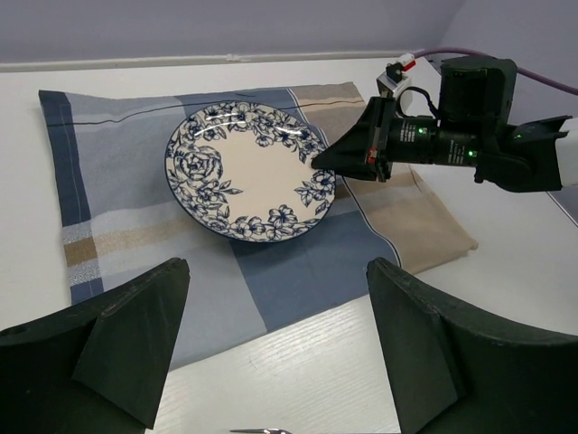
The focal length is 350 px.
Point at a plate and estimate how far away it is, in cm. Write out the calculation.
Position in the image: (241, 175)
Edges: (166, 171), (331, 171)
Size in pixels = 331 − 166 = 165 px
Actual size ≈ 21.1 cm
Distance from the camera = focal length × actual size ÷ size in pixels = 350 × 21.1 ÷ 165 = 44.8 cm
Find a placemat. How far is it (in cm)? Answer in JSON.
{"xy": [125, 225], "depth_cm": 42.1}
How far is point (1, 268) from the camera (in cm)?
36.4
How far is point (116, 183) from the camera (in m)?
0.449
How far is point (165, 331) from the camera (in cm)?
12.0
